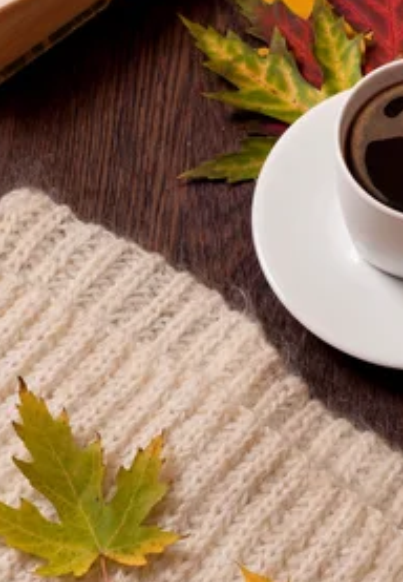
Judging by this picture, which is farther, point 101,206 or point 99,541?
point 101,206

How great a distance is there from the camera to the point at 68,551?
62 cm

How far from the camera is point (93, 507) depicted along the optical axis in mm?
631

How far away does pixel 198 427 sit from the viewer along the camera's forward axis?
0.66 m

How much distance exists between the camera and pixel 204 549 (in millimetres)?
636

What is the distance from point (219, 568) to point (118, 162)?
273 mm

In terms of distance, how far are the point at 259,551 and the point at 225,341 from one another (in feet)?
0.38

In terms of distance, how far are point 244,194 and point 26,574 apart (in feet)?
0.89

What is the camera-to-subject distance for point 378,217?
2.03 ft

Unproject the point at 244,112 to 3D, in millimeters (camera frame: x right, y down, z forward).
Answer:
(28, -117, 777)

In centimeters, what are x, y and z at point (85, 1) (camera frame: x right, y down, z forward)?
(-8, -20, 80)

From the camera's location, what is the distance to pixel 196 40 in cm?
79

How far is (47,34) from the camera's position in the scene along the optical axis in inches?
31.4

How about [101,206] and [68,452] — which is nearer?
[68,452]

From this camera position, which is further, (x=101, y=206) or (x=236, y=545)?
(x=101, y=206)

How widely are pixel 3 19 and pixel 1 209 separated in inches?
5.6

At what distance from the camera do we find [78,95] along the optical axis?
0.79m

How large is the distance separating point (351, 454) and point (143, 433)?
117 mm

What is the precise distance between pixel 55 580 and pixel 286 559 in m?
0.12

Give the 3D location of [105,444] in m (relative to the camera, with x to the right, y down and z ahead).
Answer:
(-0.05, 0.08, 0.65)

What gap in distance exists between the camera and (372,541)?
2.11ft
